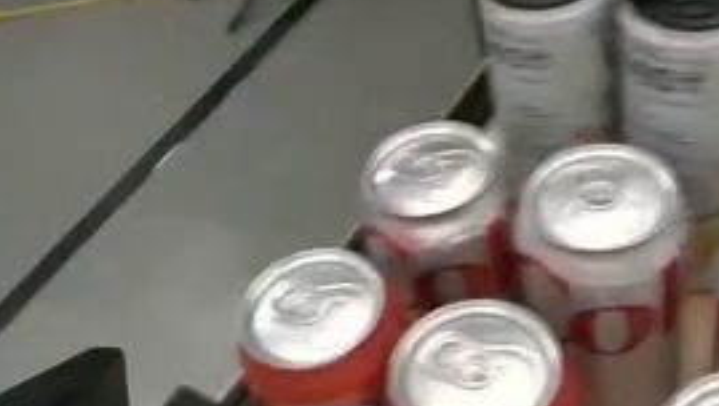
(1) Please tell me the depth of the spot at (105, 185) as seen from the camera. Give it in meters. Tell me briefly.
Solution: Approximately 2.15 metres.
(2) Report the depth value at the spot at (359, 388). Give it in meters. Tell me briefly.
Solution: 0.30 metres from the camera.
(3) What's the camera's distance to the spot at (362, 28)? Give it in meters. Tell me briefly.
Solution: It's roughly 2.39 metres from the lens.
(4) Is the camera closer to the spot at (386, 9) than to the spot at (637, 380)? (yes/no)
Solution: no
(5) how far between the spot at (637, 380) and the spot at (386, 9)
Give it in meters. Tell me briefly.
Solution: approx 2.17 metres
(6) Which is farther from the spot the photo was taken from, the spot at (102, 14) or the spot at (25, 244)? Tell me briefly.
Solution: the spot at (102, 14)
